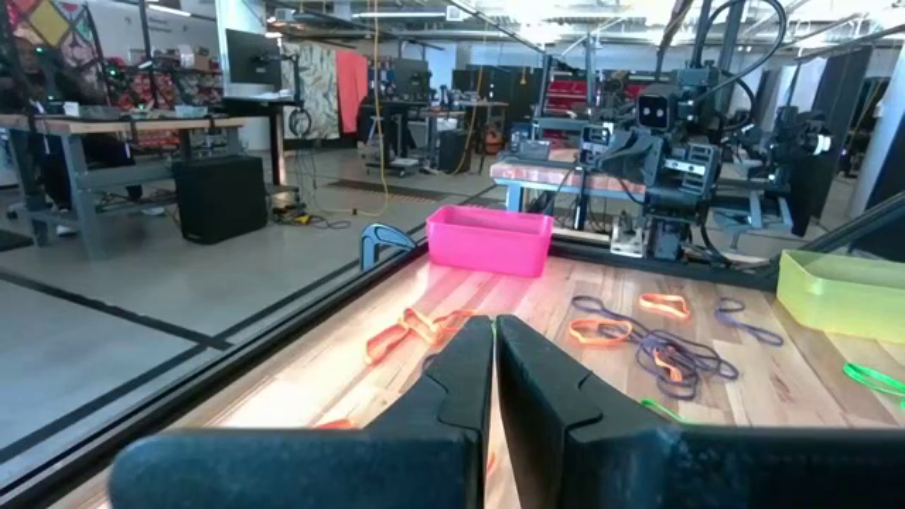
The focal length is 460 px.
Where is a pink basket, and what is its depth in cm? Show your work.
Position in the image: (482, 239)
Endpoints: (427, 233), (548, 247)
Size in pixels = sqrt((548 - 427)**2 + (247 - 233)**2) = 122 px
Real size ~ 17.5 cm
Depth = focal length * real size / size in pixels = 460 * 17.5 / 122 = 66.0 cm
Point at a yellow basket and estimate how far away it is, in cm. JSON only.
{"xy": [840, 291], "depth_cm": 52.5}
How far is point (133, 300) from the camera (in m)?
2.42
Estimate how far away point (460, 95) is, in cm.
513.6
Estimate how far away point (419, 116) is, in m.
5.38
